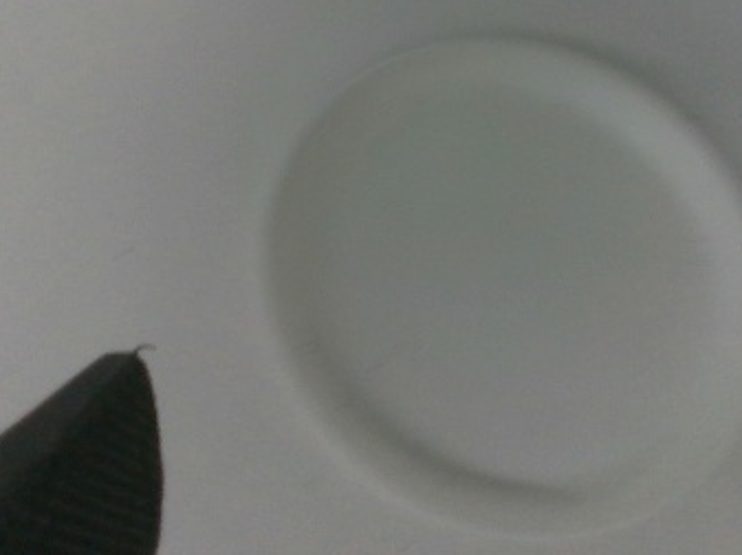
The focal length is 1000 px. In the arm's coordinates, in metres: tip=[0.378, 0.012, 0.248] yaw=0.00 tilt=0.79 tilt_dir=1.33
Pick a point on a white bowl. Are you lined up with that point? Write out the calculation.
White bowl: pixel (514, 280)
Going straight down, the gripper lands at: (286, 529)
Offset right in the image ≈ 0.085 m
Offset up in the image ≈ 0.090 m
Image right, in the arm's axes = (cos(yaw), sin(yaw)) = (cos(0.00), sin(0.00)) = (1.000, 0.000)
Image up, in the arm's axes = (-sin(yaw), cos(yaw)) = (0.000, 1.000)
Move = offset right × image right + offset up × image up = 0.085 × (1.000, 0.000) + 0.090 × (0.000, 1.000) = (0.085, 0.090) m
New position = tip + move = (0.378, 0.012) + (0.085, 0.090) = (0.463, 0.102) m
Length of the move = √(0.085² + 0.090²) = 0.124 m
Lined up (within 0.02 m)? 0.124 ≥ 0.02, so no
